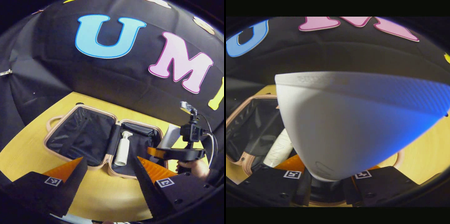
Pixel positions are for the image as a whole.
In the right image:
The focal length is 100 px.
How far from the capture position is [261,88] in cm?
47.9

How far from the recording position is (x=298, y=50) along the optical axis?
30.0 cm

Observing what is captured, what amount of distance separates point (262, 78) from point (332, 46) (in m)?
0.464

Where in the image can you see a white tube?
(350,124)

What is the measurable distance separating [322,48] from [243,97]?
2.189 feet

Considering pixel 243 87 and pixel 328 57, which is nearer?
pixel 328 57

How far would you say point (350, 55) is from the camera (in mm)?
273

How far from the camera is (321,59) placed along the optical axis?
298mm

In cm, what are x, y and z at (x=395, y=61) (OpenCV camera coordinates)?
(20.3, -19.4, 25.6)

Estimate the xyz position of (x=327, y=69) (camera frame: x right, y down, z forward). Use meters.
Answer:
(-0.034, -0.183, 0.339)

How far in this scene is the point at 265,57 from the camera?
0.302m

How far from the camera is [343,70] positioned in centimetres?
33.8

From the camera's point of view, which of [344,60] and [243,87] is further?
[243,87]

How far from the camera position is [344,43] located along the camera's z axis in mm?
231

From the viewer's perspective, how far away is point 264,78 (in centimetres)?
43.3

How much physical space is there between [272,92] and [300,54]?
261 mm

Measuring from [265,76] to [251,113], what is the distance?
11.78 inches
